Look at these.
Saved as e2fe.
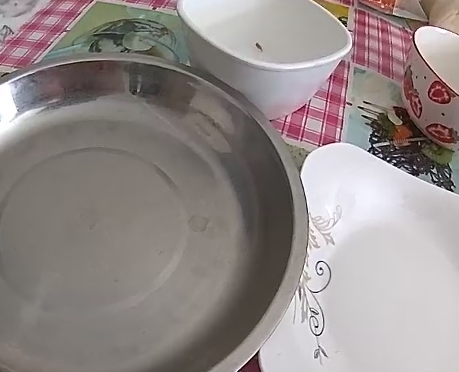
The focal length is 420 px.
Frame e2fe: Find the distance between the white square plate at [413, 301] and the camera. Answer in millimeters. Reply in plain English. The z-distance from the camera to the white square plate at [413, 301] is 228 mm.
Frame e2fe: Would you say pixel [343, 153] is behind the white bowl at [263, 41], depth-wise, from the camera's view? Nope.
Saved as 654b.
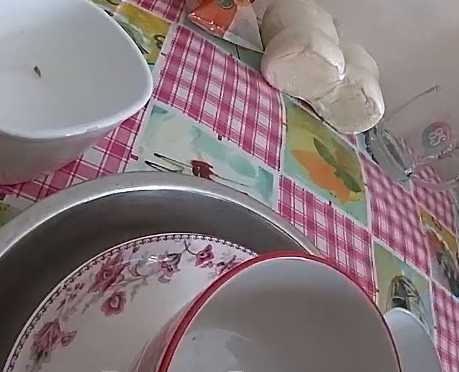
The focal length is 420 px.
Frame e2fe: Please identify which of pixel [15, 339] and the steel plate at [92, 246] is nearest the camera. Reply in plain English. Of the two, pixel [15, 339] and the steel plate at [92, 246], the one nearest the camera is pixel [15, 339].
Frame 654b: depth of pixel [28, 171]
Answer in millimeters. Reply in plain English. The camera depth at pixel [28, 171] is 194 mm.
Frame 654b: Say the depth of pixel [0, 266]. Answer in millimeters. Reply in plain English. Pixel [0, 266] is at a depth of 124 mm.
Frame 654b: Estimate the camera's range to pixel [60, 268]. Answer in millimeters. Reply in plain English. In camera coordinates, pixel [60, 268] has a depth of 140 mm.
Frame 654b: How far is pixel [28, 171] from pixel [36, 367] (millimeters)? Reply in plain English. The distance separating pixel [28, 171] and pixel [36, 367] is roughly 106 mm.
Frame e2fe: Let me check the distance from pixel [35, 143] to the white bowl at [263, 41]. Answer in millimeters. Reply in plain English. Taking depth into account, pixel [35, 143] and the white bowl at [263, 41] are 200 mm apart.
